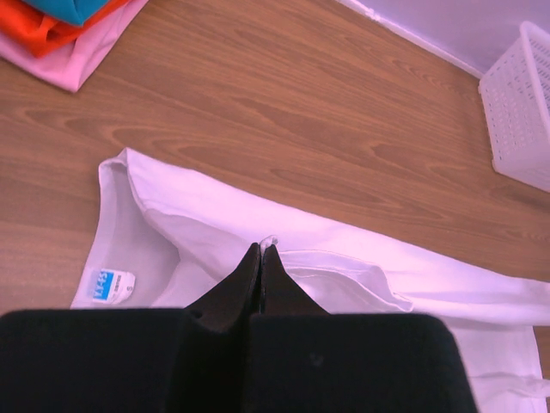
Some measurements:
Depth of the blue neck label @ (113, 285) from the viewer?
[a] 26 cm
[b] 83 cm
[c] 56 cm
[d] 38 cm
a
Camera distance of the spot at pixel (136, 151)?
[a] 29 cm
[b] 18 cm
a
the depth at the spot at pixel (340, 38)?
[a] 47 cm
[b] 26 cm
a
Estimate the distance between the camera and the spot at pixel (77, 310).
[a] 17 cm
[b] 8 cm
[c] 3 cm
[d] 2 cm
c
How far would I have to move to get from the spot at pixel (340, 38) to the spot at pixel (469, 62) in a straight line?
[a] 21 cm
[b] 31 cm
b
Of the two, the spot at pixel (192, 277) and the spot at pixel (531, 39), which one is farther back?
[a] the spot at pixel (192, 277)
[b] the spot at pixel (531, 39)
b
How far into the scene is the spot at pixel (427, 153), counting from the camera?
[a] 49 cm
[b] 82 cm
a
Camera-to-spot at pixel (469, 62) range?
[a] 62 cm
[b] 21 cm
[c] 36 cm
a
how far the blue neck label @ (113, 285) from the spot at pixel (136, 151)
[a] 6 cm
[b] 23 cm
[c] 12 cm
c
